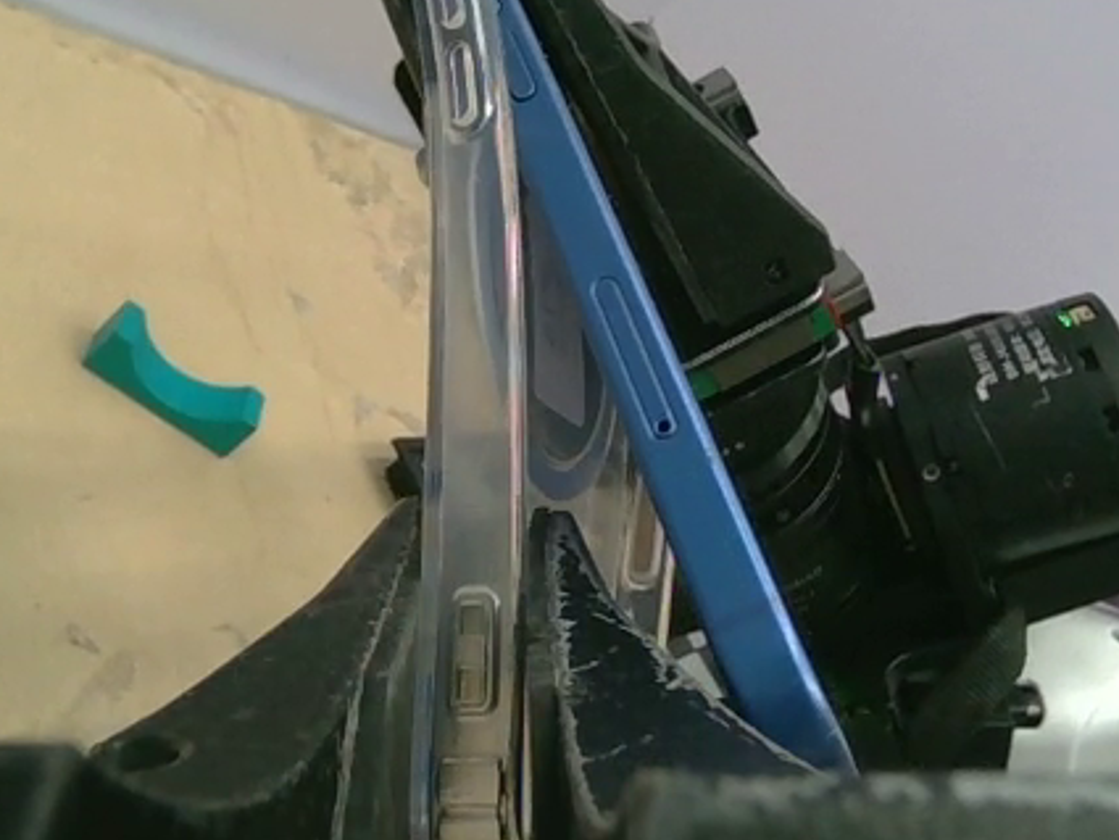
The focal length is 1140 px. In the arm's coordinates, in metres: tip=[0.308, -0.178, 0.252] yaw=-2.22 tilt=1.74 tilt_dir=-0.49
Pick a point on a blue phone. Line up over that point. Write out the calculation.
Blue phone: pixel (775, 693)
Spot straight below the gripper: (480, 535)
Error right in the image ≈ 0.024 m
Error up in the image ≈ -0.025 m
Image right, in the arm's axes = (cos(yaw), sin(yaw)) = (cos(-2.22), sin(-2.22)) = (-0.605, -0.797)
Image up, in the arm's axes = (-sin(yaw), cos(yaw)) = (0.797, -0.605)
Move = error right × image right + error up × image up = 0.024 × (-0.605, -0.797) + (-0.025) × (0.797, -0.605) = (-0.034, -0.004) m
Goal = tip + move = (0.308, -0.178) + (-0.034, -0.004) = (0.274, -0.182) m
Length of the move = √((-0.034)² + (-0.004)²) = 0.034 m
Lined up to begin with (within 0.02 m)? 0.034 ≥ 0.02, so no
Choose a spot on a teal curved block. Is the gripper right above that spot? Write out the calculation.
Teal curved block: pixel (209, 412)
Spot straight below the gripper: (480, 535)
Error right in the image ≈ 0.046 m, ignoring height (the point only appears left of the landing spot because of the viewpoint)
Error up in the image ≈ 0.286 m
Image right, in the arm's axes = (cos(yaw), sin(yaw)) = (cos(-2.22), sin(-2.22)) = (-0.605, -0.797)
Image up, in the arm's axes = (-sin(yaw), cos(yaw)) = (0.797, -0.605)
Move = error right × image right + error up × image up = 0.046 × (-0.605, -0.797) + 0.286 × (0.797, -0.605) = (0.200, -0.210) m
Goal = tip + move = (0.308, -0.178) + (0.200, -0.210) = (0.508, -0.388) m
Length of the move = √(0.200² + (-0.210)²) = 0.290 m
Lined up (within 0.02 m)? 0.290 ≥ 0.02, so no
